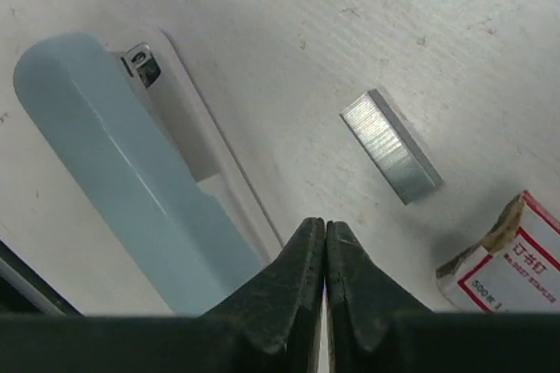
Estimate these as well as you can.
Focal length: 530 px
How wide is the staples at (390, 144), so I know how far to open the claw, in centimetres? That'd be about 1.4 centimetres.
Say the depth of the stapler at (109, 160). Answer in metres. The stapler at (109, 160) sits about 0.156 metres away.
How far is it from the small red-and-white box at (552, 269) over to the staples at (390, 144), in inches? Estimated: 2.3 inches.
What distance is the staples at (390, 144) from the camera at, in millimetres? 163 millimetres from the camera.
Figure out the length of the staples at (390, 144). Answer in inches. close to 1.4 inches
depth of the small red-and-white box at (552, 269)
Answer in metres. Estimated at 0.146 metres.
